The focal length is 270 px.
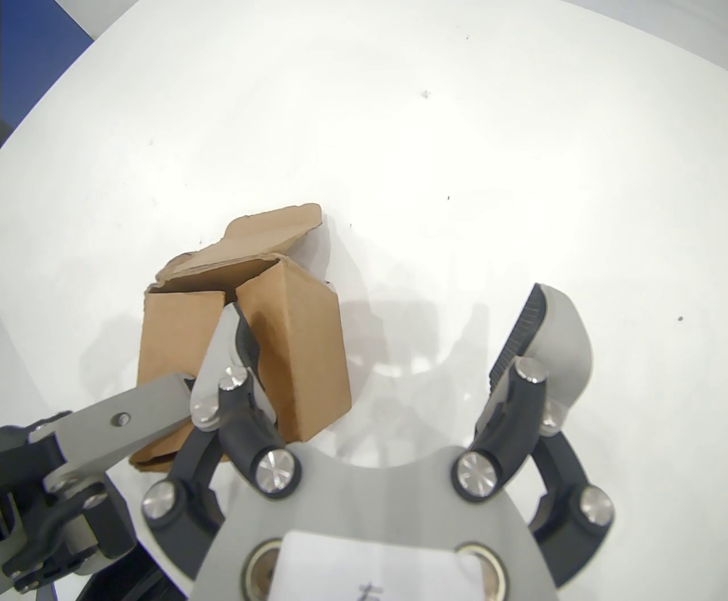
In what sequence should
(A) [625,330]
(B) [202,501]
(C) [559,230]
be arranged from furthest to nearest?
(C) [559,230], (A) [625,330], (B) [202,501]

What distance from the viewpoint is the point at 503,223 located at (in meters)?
0.199

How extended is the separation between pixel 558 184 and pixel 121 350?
373 millimetres

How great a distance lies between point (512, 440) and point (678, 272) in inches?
8.34

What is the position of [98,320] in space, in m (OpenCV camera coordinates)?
(-0.248, 0.027, 0.220)

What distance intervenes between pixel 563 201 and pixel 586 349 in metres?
0.169

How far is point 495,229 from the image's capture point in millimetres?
199

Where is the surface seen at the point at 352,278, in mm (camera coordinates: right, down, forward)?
(-17, -9, 202)

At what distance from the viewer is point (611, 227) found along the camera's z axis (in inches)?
7.49

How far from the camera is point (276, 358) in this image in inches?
4.59

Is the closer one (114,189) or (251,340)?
(251,340)

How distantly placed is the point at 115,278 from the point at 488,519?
320 mm

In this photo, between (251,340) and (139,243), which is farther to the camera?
(139,243)

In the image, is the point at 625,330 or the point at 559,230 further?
the point at 559,230

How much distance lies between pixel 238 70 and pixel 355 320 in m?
0.305

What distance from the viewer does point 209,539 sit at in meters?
0.056

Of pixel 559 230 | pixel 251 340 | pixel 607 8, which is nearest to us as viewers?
pixel 251 340

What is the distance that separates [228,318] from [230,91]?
11.52 inches

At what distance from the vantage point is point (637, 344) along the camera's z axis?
6.67 inches

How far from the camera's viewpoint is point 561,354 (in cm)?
7.6

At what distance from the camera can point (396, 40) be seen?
0.852 feet

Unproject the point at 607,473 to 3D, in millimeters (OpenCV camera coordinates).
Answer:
(136, 108, 153)

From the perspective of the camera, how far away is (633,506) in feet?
0.482
